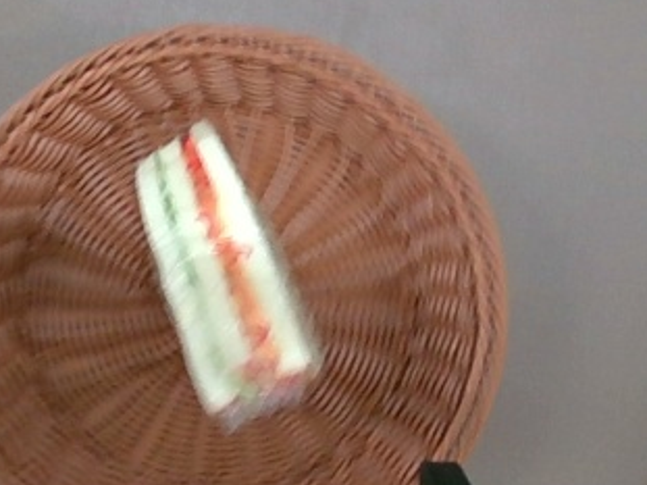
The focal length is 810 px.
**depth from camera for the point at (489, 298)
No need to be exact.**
approximately 41 centimetres

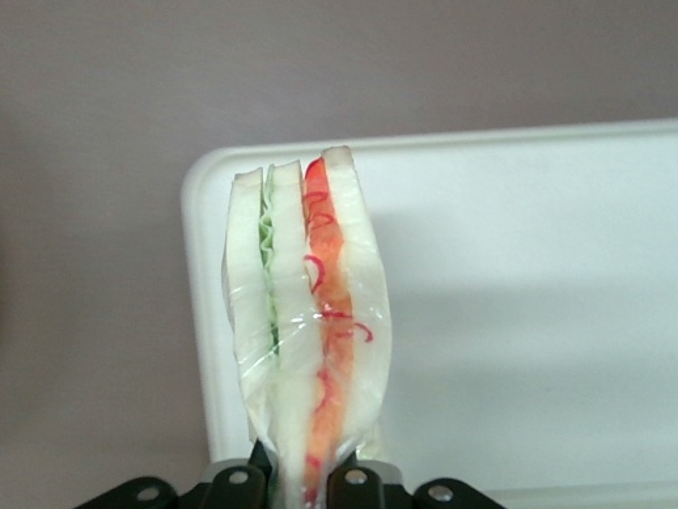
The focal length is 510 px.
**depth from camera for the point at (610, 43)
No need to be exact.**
approximately 32 centimetres

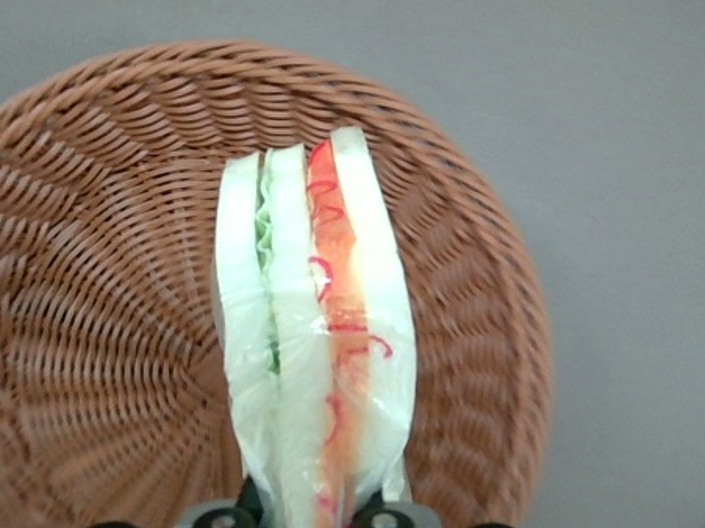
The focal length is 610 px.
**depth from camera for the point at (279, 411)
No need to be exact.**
approximately 13 centimetres

